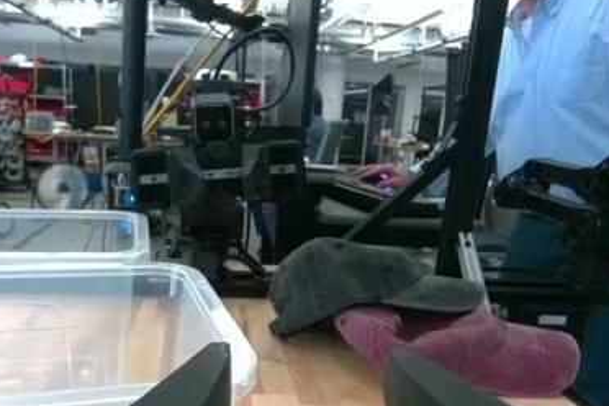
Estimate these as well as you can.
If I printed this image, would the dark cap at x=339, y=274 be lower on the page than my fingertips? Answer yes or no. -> No.
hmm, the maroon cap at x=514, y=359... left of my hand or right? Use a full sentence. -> Measured against the claw, the maroon cap at x=514, y=359 lies right.
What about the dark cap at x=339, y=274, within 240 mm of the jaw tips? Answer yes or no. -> No.
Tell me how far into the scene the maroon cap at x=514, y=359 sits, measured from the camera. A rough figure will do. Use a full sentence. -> The range from the camera to the maroon cap at x=514, y=359 is 478 mm.
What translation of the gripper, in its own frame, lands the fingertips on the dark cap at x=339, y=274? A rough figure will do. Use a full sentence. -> The gripper should go 60 mm right, 122 mm down and 395 mm forward.
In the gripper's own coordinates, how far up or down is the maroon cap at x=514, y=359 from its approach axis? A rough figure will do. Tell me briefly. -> The gripper should go 179 mm down.
